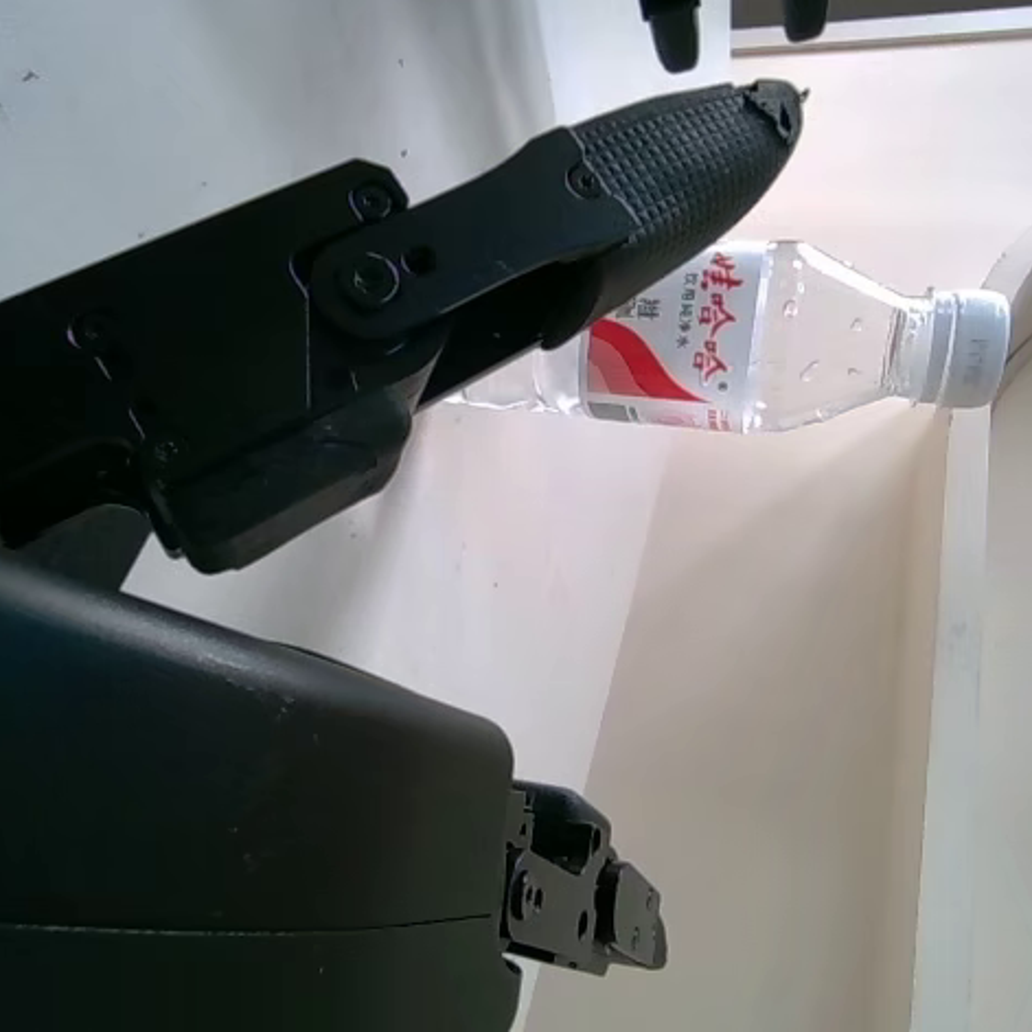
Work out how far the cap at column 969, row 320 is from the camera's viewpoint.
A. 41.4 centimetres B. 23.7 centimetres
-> B
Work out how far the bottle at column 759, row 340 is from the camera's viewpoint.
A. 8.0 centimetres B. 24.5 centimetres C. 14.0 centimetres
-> B
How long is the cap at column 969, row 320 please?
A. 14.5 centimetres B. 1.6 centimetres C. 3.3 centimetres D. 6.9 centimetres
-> C
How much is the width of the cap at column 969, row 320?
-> 2.0 centimetres
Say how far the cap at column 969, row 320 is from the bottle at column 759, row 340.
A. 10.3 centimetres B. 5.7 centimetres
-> B
